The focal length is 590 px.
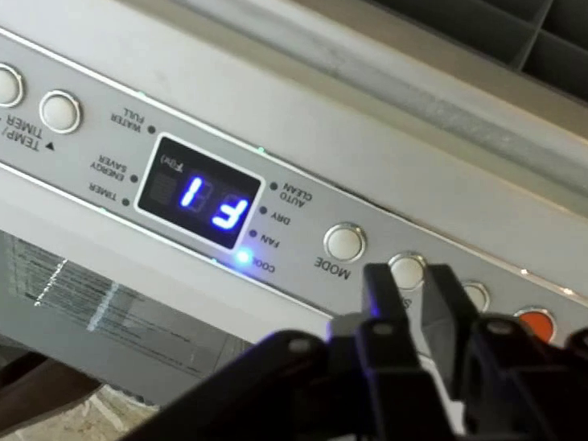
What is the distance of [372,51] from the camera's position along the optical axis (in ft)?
0.685

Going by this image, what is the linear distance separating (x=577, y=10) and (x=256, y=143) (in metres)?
0.154

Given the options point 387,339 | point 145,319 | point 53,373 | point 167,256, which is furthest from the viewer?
point 53,373

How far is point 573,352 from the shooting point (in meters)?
0.119

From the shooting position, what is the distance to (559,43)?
0.251m

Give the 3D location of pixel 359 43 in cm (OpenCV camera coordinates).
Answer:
(2.3, -6.2, 20.9)

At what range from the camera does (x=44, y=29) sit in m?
0.211

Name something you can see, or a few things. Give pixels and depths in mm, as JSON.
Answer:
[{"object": "long control panel", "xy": [305, 232], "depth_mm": 220}]

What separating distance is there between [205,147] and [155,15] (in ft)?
0.159

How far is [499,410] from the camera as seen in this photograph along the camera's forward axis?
109mm

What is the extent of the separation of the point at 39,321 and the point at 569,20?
11.76 inches

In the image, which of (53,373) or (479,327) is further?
(53,373)

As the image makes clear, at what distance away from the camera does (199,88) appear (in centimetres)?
21.1

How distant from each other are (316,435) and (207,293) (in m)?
0.119

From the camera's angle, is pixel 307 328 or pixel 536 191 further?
pixel 307 328

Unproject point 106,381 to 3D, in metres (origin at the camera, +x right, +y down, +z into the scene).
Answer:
(-0.111, 0.095, 0.349)

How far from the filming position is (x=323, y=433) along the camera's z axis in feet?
0.400

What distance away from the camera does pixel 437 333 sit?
154 millimetres
